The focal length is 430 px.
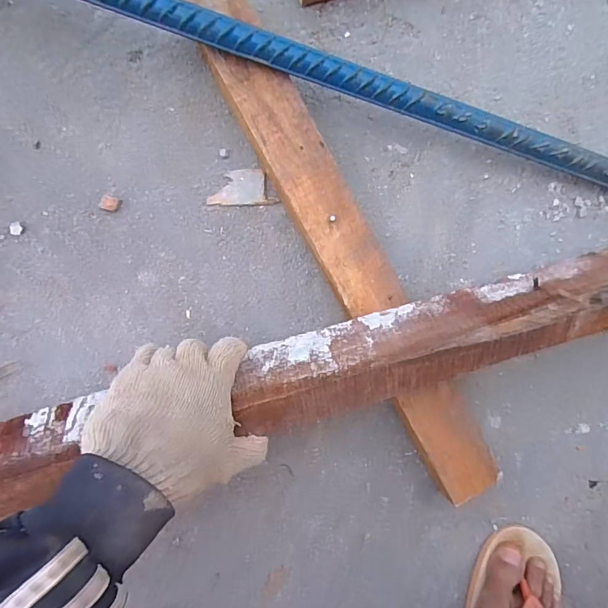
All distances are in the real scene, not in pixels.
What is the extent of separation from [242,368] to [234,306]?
0.089 meters

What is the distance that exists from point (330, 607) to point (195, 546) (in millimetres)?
143

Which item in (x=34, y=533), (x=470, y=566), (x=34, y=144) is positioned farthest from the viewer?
(x=470, y=566)

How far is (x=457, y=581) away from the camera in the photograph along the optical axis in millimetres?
429

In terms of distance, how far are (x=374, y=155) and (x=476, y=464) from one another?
1.013 ft

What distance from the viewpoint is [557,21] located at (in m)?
0.433

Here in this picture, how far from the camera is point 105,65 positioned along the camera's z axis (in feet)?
1.281

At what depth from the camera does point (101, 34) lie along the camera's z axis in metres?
0.388

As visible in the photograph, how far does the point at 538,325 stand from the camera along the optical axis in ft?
1.101

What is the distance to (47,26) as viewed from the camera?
38.1 centimetres

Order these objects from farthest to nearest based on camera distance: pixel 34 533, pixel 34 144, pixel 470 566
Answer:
1. pixel 470 566
2. pixel 34 144
3. pixel 34 533

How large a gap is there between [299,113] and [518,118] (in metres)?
0.225

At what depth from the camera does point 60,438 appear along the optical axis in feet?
1.029

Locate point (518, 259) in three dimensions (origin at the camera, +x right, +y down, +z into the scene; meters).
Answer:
(0.218, -0.045, 0.438)

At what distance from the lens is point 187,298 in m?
0.404

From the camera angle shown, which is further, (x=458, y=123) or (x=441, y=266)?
(x=441, y=266)

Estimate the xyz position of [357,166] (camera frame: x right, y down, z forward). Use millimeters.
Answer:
(53, -134, 422)

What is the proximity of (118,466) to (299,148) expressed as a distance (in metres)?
0.286

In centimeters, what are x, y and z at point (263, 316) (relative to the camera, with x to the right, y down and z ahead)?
(-3.9, 1.2, 41.2)

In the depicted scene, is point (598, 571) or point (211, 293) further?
point (598, 571)

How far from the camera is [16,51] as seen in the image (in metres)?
0.381

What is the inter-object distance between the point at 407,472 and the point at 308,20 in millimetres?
449
